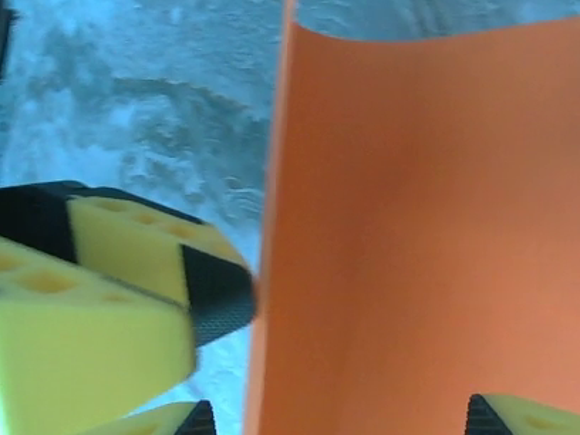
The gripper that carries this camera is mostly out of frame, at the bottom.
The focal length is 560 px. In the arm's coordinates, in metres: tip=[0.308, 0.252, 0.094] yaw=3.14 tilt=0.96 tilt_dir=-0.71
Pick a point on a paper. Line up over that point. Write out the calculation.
Paper: at (475, 242)
Where the gripper would land: (558, 367)
Gap right in the image ≈ -0.022 m
Gap up in the image ≈ 0.035 m
Image right, in the arm's axes = (cos(yaw), sin(yaw)) = (cos(3.14), sin(3.14)) = (-1.000, 0.002)
Image up, in the arm's axes = (-sin(yaw), cos(yaw)) = (-0.002, -1.000)
Move = gap right × image right + gap up × image up = -0.022 × (-1.000, 0.002) + 0.035 × (-0.002, -1.000) = (0.022, -0.035) m
Target = tip + move = (0.308, 0.252) + (0.022, -0.035) = (0.330, 0.217) m
Distance to move = √(0.022² + (-0.035)²) = 0.041 m
Lined up before the move (within 0.02 m)? 0.041 ≥ 0.02, so no
